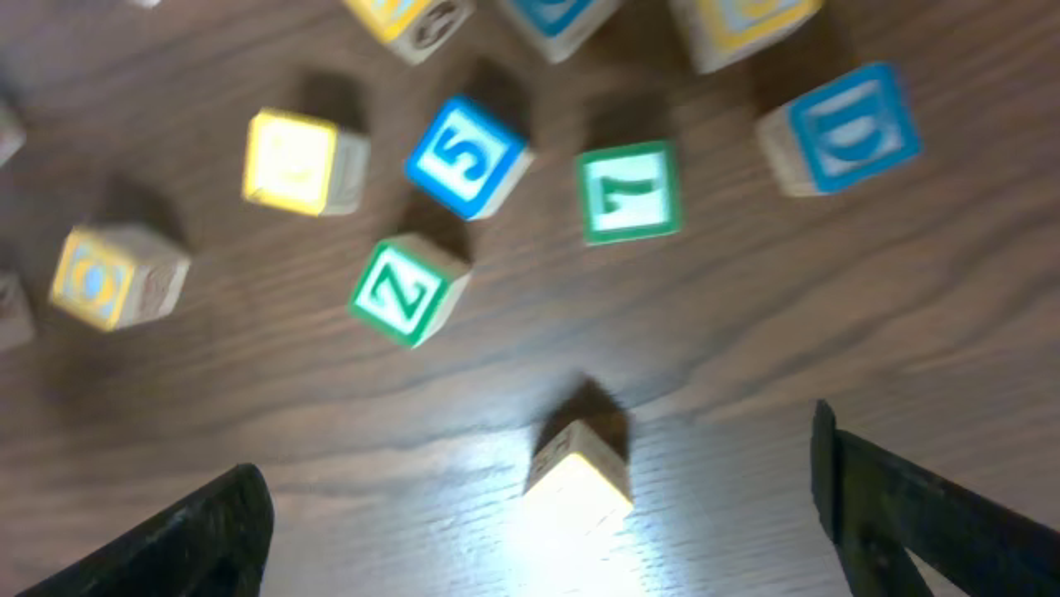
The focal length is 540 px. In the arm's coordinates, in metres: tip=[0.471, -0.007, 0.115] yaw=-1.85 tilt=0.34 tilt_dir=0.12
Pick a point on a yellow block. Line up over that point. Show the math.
Yellow block: at (292, 141)
Spot straight below the gripper: (567, 346)
Gap right in the image ≈ -0.095 m
Gap up in the image ≈ 0.077 m
Image right, in the arm's axes = (cos(yaw), sin(yaw)) = (cos(-1.85), sin(-1.85)) = (-0.276, -0.961)
Image up, in the arm's axes = (-sin(yaw), cos(yaw)) = (0.961, -0.276)
Move = gap right × image right + gap up × image up = -0.095 × (-0.276, -0.961) + 0.077 × (0.961, -0.276) = (0.100, 0.070) m
New position = tip + move = (0.471, -0.007) + (0.100, 0.070) = (0.571, 0.063) m
Distance to move = √(0.100² + 0.070²) = 0.122 m
Already lined up (within 0.02 m)? 0.122 ≥ 0.02, so no
